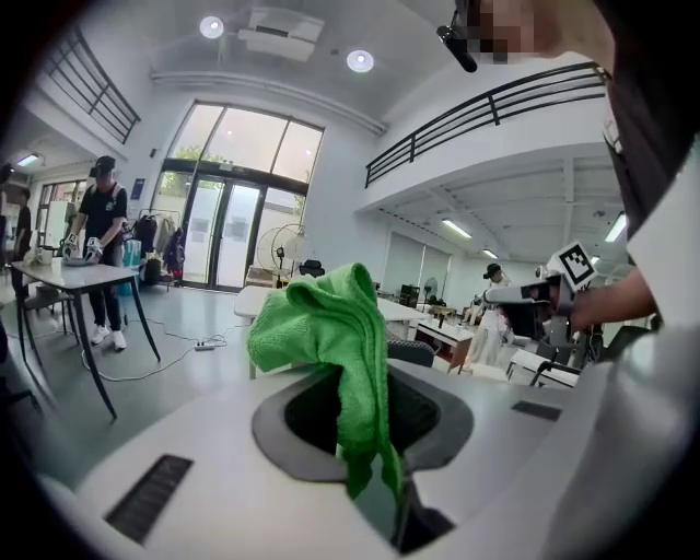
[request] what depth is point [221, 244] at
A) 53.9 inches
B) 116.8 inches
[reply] B
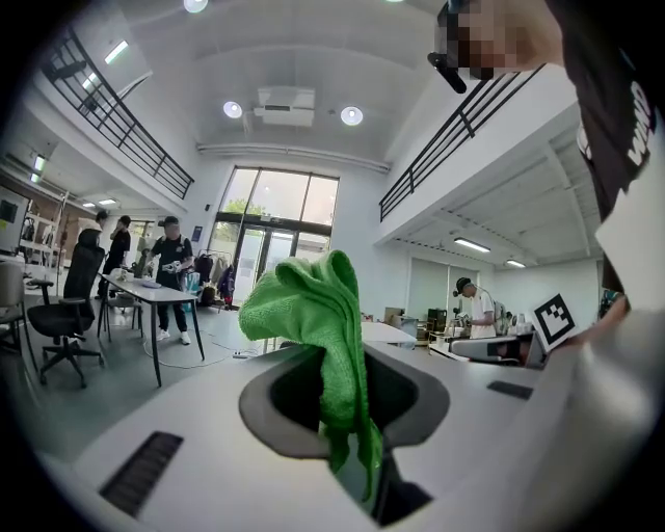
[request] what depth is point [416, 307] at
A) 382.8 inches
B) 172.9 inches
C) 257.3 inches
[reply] B
